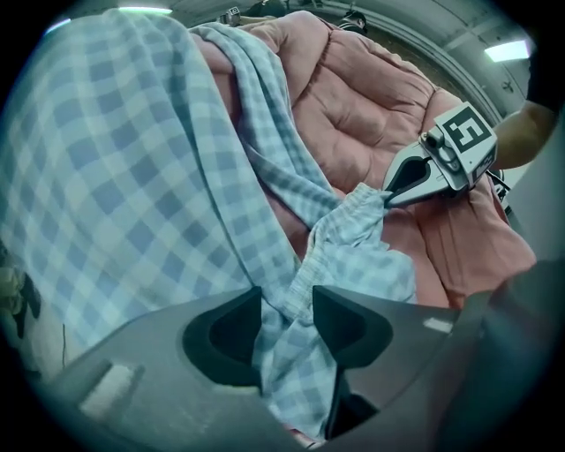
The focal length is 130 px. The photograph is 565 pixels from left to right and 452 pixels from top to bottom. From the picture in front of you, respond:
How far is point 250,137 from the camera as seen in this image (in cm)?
12.2

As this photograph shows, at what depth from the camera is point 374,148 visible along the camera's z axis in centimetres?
25.8

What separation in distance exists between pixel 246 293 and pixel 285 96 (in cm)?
22.6

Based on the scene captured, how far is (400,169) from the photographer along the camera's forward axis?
16.9 cm

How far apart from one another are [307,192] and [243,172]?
0.12 metres

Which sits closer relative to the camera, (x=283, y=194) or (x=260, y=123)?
(x=260, y=123)

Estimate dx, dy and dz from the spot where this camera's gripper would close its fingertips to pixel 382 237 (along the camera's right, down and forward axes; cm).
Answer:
(15.4, -2.5, 8.5)

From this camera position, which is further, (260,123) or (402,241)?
(402,241)

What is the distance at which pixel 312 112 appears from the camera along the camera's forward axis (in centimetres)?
24.2

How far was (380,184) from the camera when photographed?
0.25 metres

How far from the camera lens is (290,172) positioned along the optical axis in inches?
6.07

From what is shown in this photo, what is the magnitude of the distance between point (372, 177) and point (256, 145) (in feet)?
0.82

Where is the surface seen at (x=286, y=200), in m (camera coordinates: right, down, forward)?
(0.001, -0.026, 0.172)

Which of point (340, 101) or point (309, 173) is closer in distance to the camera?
point (309, 173)

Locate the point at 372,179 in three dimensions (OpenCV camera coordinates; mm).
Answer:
(186, -90, 253)

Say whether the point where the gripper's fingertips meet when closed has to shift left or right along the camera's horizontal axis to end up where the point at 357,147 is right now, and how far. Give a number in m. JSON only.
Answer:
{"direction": "right", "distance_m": 0.152}

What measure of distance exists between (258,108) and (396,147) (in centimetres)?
32.2

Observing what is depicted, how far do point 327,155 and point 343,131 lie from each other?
0.09 meters

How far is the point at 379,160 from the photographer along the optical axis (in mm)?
250

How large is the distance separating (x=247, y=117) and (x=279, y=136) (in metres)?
0.04

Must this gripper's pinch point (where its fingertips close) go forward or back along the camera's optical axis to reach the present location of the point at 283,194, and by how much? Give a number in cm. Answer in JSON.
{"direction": "forward", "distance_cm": 5.8}

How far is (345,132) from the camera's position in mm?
268

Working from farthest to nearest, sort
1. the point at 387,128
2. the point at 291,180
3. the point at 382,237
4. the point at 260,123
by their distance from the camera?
the point at 387,128
the point at 382,237
the point at 291,180
the point at 260,123

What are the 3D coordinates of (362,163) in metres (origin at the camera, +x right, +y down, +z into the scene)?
(0.166, -0.125, 0.255)

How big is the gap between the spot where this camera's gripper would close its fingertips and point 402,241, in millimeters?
204

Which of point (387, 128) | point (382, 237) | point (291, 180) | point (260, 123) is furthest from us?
point (387, 128)

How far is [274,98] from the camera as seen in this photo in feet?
0.40
